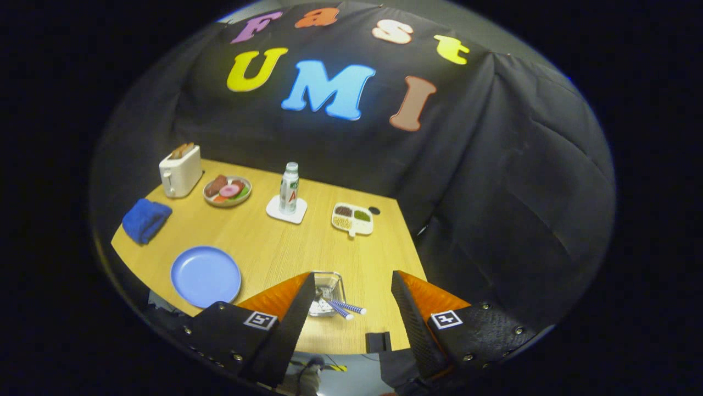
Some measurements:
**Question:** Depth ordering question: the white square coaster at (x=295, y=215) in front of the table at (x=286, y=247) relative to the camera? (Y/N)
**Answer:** N

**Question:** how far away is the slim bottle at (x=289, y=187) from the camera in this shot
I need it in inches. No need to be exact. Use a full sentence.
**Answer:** The camera is separated from the slim bottle at (x=289, y=187) by 22 in.

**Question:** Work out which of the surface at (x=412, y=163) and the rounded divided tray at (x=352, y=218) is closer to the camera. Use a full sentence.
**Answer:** From the camera's viewpoint, the closer of the surface at (x=412, y=163) and the rounded divided tray at (x=352, y=218) is the rounded divided tray at (x=352, y=218).

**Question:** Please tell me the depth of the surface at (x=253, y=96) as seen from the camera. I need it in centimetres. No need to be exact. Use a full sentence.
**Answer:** The distance between the lens and the surface at (x=253, y=96) is 57 cm.

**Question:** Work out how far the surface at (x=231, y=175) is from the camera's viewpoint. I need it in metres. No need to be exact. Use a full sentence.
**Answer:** The estimated depth of the surface at (x=231, y=175) from the camera is 0.72 m.

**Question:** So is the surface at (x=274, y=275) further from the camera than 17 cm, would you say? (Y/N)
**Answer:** Y

